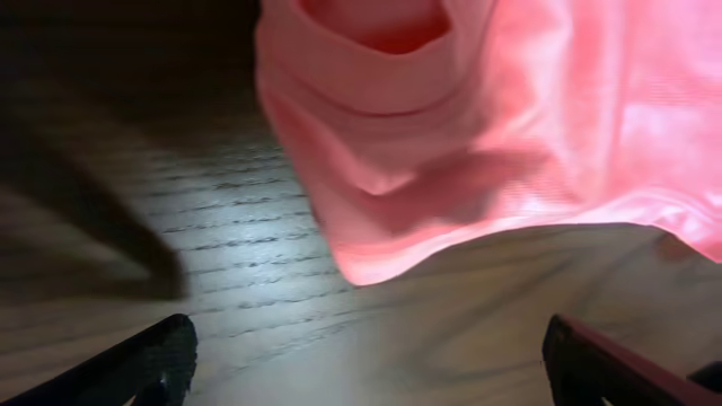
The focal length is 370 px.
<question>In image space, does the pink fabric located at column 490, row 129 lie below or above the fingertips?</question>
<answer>above</answer>
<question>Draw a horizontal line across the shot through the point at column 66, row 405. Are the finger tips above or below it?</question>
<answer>above</answer>
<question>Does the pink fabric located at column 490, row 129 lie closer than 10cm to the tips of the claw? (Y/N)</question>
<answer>Y</answer>
